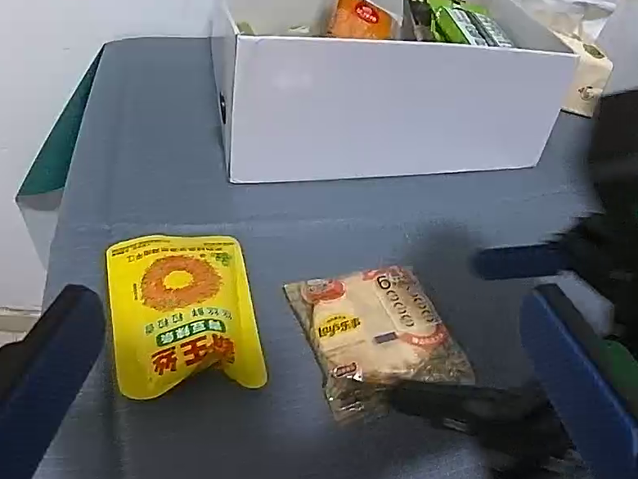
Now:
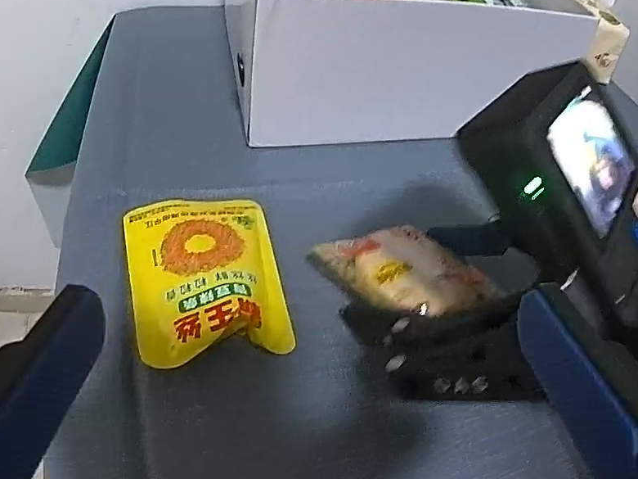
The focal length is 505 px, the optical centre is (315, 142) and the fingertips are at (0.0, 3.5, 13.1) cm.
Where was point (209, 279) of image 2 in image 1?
[186, 315]
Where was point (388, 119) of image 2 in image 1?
[367, 157]
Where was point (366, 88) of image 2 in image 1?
[345, 128]
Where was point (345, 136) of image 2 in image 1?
[325, 173]
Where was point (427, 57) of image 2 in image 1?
[405, 98]
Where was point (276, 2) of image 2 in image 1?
[256, 44]
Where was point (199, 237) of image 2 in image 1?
[178, 273]
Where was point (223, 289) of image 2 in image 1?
[199, 325]
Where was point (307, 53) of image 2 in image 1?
[286, 94]
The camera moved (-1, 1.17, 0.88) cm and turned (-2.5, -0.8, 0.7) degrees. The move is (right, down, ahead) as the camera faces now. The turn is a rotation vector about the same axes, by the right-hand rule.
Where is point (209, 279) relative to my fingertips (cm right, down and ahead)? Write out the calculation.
Same point in image 1: (186, 315)
Lens distortion: too large to triangulate
Depth ~ 24.5 cm
Right of the camera ~ -5.4 cm
Down from the camera ~ 6.9 cm
From the fingertips = (right, down, depth) - fingertips = (-5.4, 6.9, 24.5) - (0.0, 3.5, 13.1) = (-5.4, 3.4, 11.4) cm
Between the fingers? no
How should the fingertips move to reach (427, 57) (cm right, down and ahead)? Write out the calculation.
Same point in image 1: (405, 98)
Lens distortion: too large to triangulate
Depth ~ 34.7 cm
Right of the camera ~ 7.9 cm
Down from the camera ~ -6.0 cm
From the fingertips = (right, down, depth) - fingertips = (7.9, -6.0, 34.7) - (0.0, 3.5, 13.1) = (7.9, -9.5, 21.6) cm
Between the fingers? no
